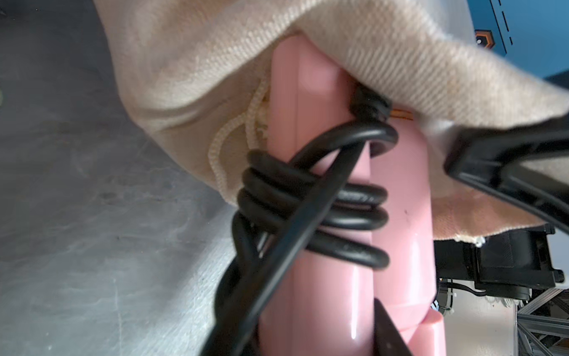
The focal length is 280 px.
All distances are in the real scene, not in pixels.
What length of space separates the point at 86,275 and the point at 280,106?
0.147 m

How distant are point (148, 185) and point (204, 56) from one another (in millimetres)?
131

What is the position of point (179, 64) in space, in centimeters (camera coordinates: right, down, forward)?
(-2.8, -2.9, 7.8)

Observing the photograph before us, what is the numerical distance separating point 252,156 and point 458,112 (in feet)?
0.163

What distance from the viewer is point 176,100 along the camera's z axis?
8.5 cm

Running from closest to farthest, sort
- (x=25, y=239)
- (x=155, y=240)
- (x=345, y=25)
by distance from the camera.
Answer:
1. (x=345, y=25)
2. (x=25, y=239)
3. (x=155, y=240)

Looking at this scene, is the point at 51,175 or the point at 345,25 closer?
the point at 345,25

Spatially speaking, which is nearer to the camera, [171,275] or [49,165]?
[49,165]

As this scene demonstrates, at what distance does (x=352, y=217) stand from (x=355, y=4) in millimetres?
46

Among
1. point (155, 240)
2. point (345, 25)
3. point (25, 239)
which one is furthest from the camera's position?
point (155, 240)

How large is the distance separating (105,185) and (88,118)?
0.036 meters

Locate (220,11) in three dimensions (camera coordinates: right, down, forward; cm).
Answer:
(-1.6, -4.1, 7.4)

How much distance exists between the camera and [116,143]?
0.177m

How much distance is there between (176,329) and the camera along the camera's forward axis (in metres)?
0.187

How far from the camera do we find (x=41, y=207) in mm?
154

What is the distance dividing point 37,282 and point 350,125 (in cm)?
16.4

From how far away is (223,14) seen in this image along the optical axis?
72mm

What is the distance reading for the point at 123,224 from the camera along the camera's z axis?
0.575 feet

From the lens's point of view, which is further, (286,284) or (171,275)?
(171,275)

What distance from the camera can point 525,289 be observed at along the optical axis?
30.1 cm

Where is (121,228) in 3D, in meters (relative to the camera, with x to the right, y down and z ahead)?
(-0.090, 0.025, 0.175)

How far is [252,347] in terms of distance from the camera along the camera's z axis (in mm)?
72

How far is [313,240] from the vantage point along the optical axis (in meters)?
0.067
